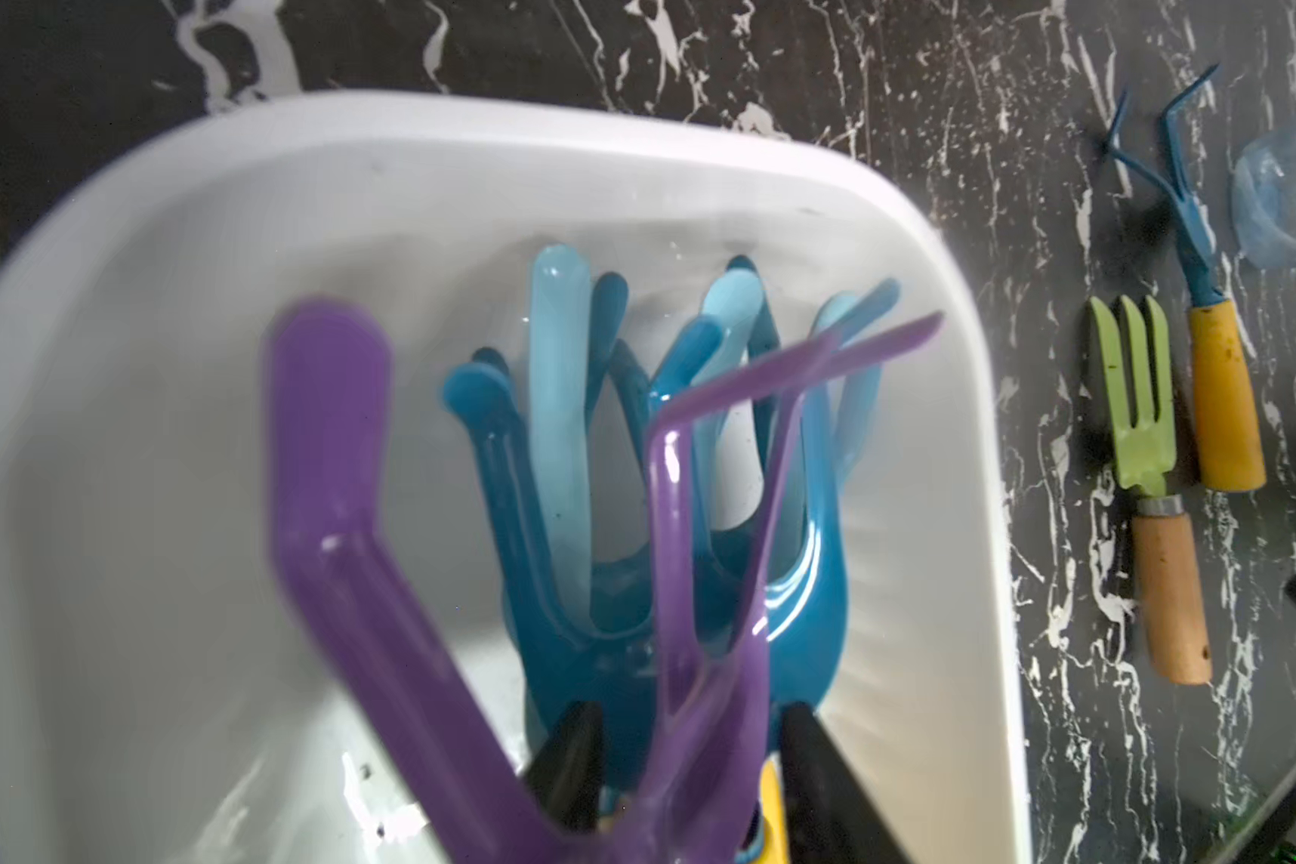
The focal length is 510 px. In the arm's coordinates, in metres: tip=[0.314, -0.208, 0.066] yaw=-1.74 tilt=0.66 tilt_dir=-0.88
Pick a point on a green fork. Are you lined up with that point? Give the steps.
Green fork: pixel (1145, 442)
Spot straight below the gripper: (609, 636)
Offset right in the picture ≈ 0.273 m
Offset up in the picture ≈ 0.053 m
Picture right, in the arm's axes = (cos(yaw), sin(yaw)) = (cos(-1.74), sin(-1.74)) = (-0.168, -0.986)
Picture up, in the arm's axes = (-sin(yaw), cos(yaw)) = (0.986, -0.168)
Move = offset right * picture right + offset up * picture up = 0.273 * (-0.168, -0.986) + 0.053 * (0.986, -0.168) = (0.006, -0.278) m
New position = tip + move = (0.314, -0.208) + (0.006, -0.278) = (0.320, -0.486) m
Distance to move = sqrt(0.006^2 + (-0.278)^2) = 0.278 m
Lined up (within 0.02 m)? 0.278 >= 0.02, so no
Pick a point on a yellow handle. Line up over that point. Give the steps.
Yellow handle: pixel (1226, 420)
Spot straight below the gripper: (609, 636)
Offset right in the picture ≈ 0.333 m
Offset up in the picture ≈ 0.064 m
Picture right, in the arm's axes = (cos(yaw), sin(yaw)) = (cos(-1.74), sin(-1.74)) = (-0.168, -0.986)
Picture up, in the arm's axes = (-sin(yaw), cos(yaw)) = (0.986, -0.168)
Move = offset right * picture right + offset up * picture up = 0.333 * (-0.168, -0.986) + 0.064 * (0.986, -0.168) = (0.007, -0.339) m
New position = tip + move = (0.314, -0.208) + (0.007, -0.339) = (0.321, -0.547) m
Distance to move = sqrt(0.007^2 + (-0.339)^2) = 0.339 m
Lined up to begin with (within 0.02 m)? 0.339 >= 0.02, so no
